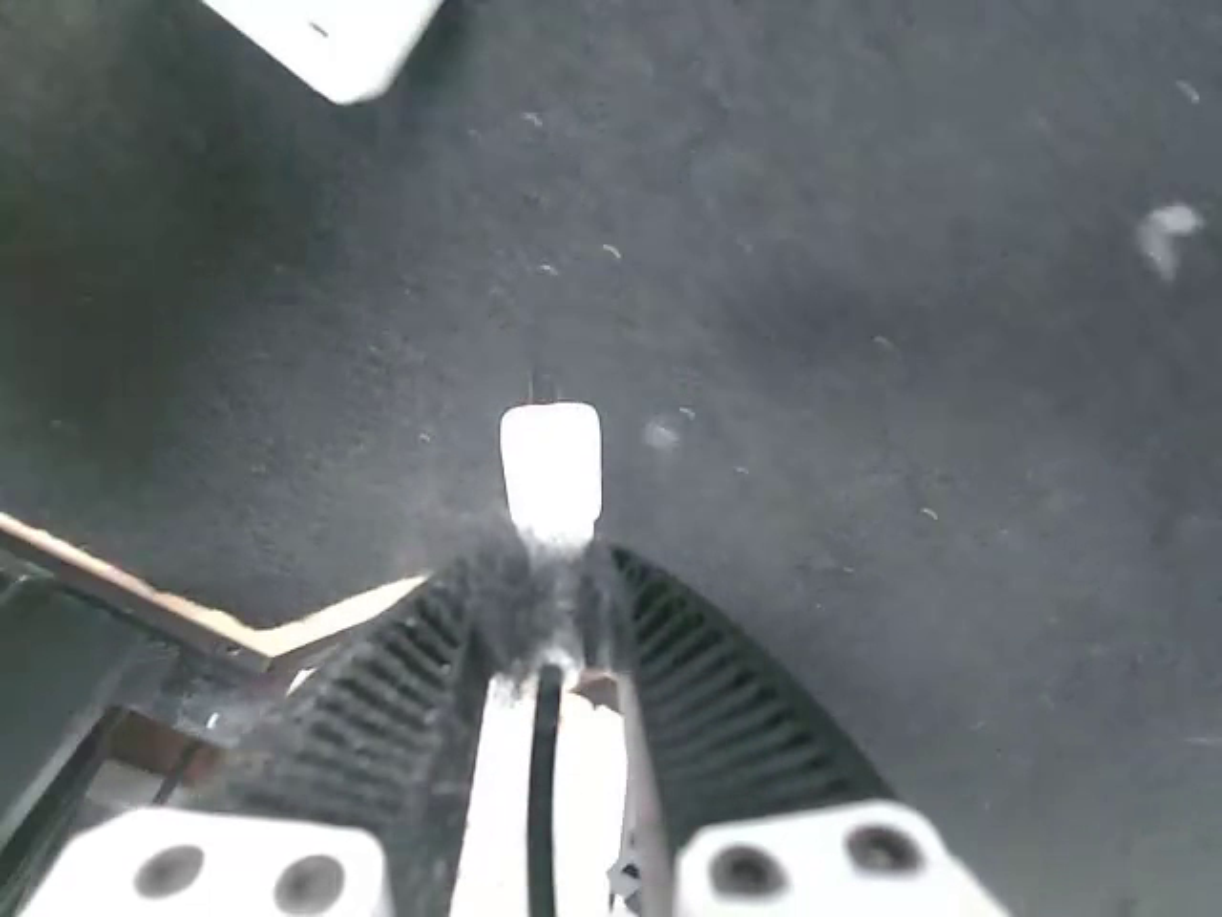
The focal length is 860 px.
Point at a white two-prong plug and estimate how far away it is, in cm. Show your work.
Pixel: (548, 470)
Endpoints: (549, 404), (555, 551)
Apparent size = sqrt((555 - 549)**2 + (551 - 404)**2) = 147 px
True size ~ 2.2 cm
Depth = focal length * true size / apparent size = 860 * 2.2 / 147 = 12.9 cm
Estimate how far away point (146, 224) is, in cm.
18.7
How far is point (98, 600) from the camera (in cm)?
23.1
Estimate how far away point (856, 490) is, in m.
0.208
